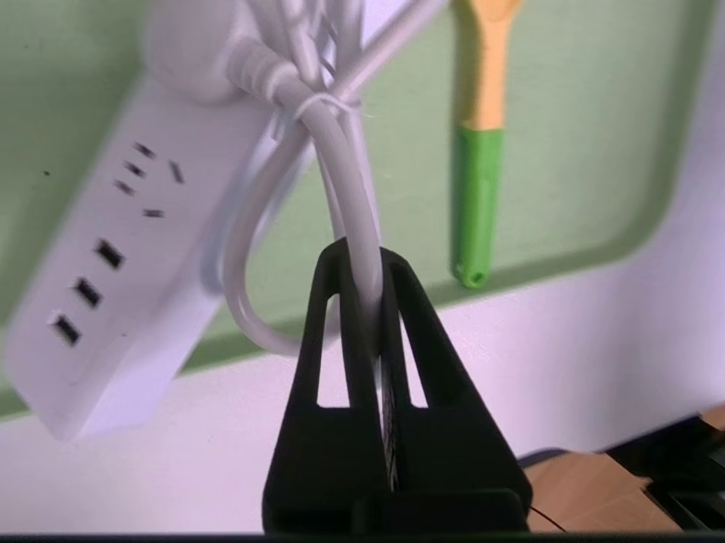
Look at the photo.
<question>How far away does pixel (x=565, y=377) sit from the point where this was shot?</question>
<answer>31.9 cm</answer>
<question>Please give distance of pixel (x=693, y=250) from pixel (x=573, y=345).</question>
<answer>9.8 cm</answer>
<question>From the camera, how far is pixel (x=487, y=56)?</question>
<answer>19.8 cm</answer>
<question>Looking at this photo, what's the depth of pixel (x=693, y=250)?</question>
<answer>32.1 cm</answer>
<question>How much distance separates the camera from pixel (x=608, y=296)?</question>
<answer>30.6 cm</answer>
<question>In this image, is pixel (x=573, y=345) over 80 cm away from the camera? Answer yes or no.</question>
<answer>No</answer>
